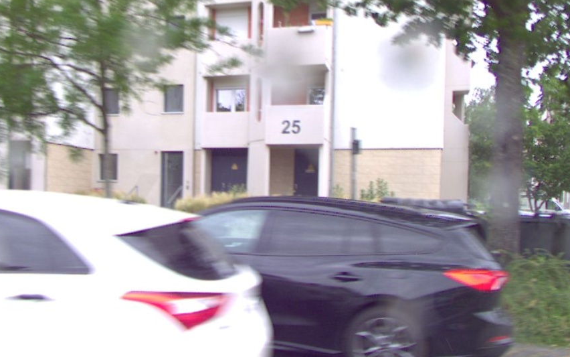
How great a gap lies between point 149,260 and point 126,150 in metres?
23.9

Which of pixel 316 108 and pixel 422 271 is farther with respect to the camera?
pixel 316 108

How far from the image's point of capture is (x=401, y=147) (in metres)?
24.5

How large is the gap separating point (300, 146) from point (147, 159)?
20.3 ft

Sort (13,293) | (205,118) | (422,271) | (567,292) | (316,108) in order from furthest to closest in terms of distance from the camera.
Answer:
1. (205,118)
2. (316,108)
3. (567,292)
4. (422,271)
5. (13,293)

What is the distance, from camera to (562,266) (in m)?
9.07

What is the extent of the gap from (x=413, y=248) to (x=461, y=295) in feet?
1.69

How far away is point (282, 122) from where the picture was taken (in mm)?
23388

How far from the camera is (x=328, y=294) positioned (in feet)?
18.7

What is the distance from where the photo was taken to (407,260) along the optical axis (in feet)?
18.4

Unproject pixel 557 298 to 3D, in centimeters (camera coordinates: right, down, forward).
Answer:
(312, 135, 813)

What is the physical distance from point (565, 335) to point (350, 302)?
322 cm

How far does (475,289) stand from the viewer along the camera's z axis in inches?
217

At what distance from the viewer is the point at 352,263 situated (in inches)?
222

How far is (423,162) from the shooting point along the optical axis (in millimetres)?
24390

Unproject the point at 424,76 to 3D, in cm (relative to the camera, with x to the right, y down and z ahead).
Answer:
(480, -343, 2440)

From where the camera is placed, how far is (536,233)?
10.7 m

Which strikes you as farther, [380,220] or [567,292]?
[567,292]

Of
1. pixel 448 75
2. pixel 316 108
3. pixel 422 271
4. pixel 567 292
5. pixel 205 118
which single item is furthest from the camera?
pixel 448 75

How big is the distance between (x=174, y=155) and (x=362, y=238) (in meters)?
22.7

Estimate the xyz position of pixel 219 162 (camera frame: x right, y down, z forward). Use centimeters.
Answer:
(-260, -60, 2602)

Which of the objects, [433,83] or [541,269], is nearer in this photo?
[541,269]

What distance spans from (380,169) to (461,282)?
19.2 metres
